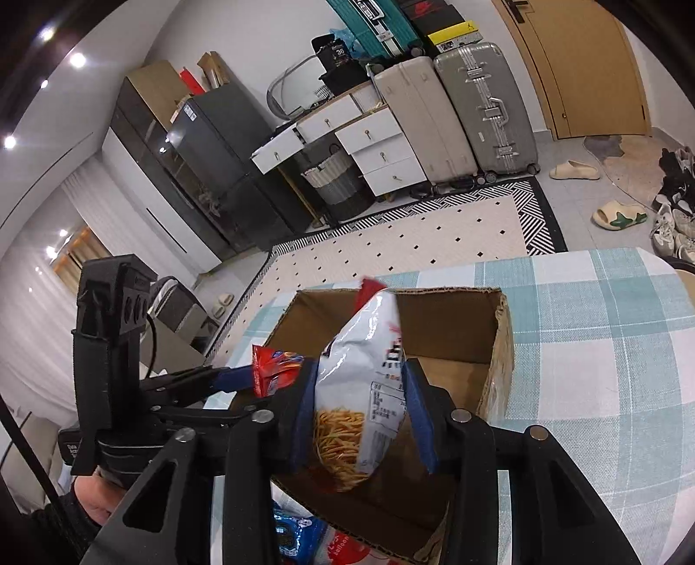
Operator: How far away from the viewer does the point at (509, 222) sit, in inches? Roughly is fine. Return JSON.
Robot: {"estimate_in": 38}
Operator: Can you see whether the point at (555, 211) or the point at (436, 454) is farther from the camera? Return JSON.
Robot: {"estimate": "point at (555, 211)"}
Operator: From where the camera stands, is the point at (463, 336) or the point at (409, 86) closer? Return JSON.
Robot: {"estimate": "point at (463, 336)"}
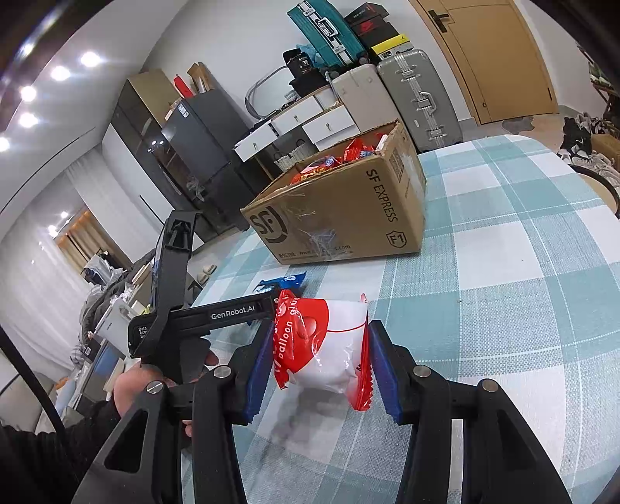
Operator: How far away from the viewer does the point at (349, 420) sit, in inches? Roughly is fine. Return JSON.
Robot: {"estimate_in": 6}
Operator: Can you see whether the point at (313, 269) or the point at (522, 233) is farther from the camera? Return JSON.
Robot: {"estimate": "point at (313, 269)"}
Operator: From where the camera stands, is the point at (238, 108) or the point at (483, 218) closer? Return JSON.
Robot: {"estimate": "point at (483, 218)"}
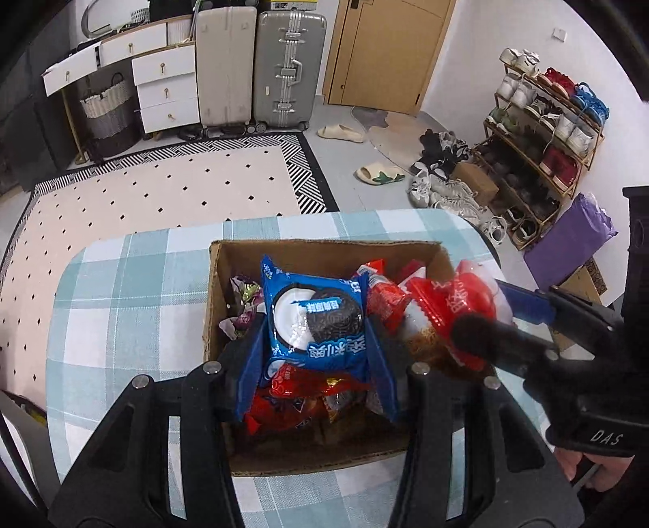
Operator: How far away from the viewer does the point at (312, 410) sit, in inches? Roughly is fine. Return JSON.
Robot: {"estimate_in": 7}
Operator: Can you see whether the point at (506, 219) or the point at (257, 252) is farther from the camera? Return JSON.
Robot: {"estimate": "point at (506, 219)"}
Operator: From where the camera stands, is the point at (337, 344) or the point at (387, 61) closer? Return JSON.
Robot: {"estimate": "point at (337, 344)"}
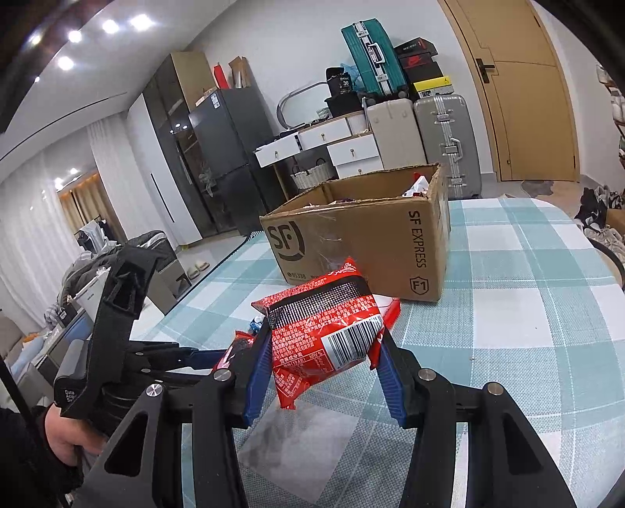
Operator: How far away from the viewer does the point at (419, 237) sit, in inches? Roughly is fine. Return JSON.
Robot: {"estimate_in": 7}
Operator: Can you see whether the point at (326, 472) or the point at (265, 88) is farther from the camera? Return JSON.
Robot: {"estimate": "point at (265, 88)"}
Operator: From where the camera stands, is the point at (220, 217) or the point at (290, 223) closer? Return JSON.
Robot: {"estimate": "point at (290, 223)"}
